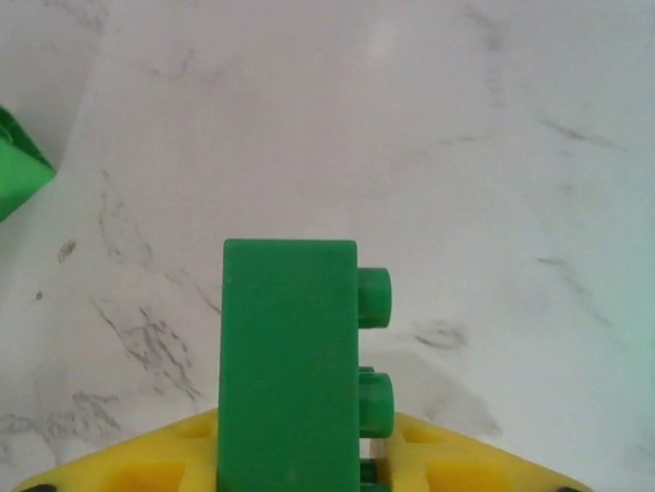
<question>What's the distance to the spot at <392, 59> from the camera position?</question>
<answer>160 millimeters.</answer>
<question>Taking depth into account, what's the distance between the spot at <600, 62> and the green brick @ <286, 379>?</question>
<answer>143 millimeters.</answer>
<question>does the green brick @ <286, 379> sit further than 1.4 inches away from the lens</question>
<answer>Yes.</answer>
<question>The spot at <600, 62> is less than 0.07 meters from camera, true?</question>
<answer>No.</answer>
